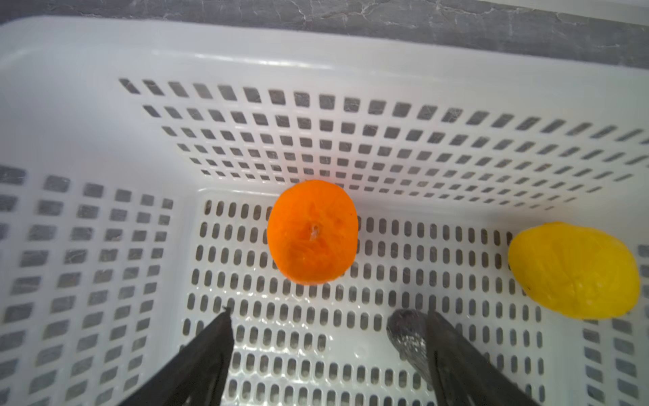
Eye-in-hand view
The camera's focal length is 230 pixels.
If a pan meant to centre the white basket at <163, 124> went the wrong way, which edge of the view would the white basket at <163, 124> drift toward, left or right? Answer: left
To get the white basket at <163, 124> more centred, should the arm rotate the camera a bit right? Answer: no
